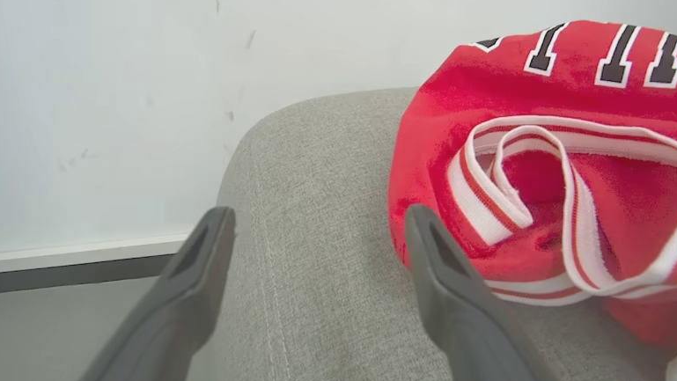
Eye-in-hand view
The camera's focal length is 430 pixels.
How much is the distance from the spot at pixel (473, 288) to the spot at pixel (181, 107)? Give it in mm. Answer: ~466mm
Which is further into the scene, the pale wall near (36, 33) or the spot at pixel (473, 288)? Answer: The pale wall near (36, 33)
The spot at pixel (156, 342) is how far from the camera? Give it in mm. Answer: ~69mm
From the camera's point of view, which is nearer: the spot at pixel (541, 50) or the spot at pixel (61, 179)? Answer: The spot at pixel (541, 50)
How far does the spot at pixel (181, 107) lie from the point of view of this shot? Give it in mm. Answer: ~486mm
